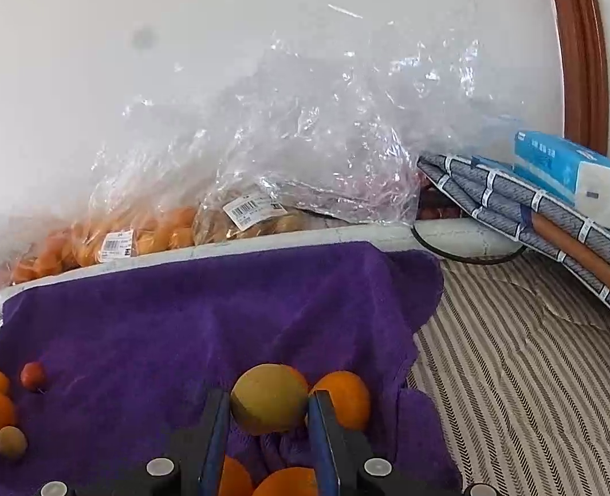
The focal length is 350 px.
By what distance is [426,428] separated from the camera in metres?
0.124

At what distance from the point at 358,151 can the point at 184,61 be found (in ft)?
0.778

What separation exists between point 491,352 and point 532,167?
0.243m

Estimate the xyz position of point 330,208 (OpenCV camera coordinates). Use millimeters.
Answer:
(21, -33, 291)

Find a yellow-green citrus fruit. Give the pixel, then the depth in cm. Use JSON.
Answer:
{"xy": [269, 399], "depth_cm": 10.9}

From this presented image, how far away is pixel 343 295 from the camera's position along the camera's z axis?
0.238m

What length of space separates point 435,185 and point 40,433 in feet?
1.226

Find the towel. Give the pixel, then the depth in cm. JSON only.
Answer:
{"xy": [176, 334], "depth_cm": 23.7}

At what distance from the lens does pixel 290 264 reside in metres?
0.257

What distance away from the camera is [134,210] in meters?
0.381

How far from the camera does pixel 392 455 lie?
0.126 m

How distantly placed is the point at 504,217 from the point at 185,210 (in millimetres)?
310

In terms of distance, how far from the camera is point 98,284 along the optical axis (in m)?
0.273

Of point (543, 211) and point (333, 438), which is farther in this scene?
point (543, 211)

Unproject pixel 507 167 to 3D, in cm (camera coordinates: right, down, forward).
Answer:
(25.2, -10.9, 38.3)

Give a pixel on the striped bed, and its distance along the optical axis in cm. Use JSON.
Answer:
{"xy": [549, 408], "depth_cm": 15.1}

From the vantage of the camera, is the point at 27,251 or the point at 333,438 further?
the point at 27,251

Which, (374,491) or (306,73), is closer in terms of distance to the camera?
(374,491)

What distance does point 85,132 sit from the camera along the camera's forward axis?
14.89 inches

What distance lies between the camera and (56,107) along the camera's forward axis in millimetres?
359

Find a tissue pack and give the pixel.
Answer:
[571, 179]
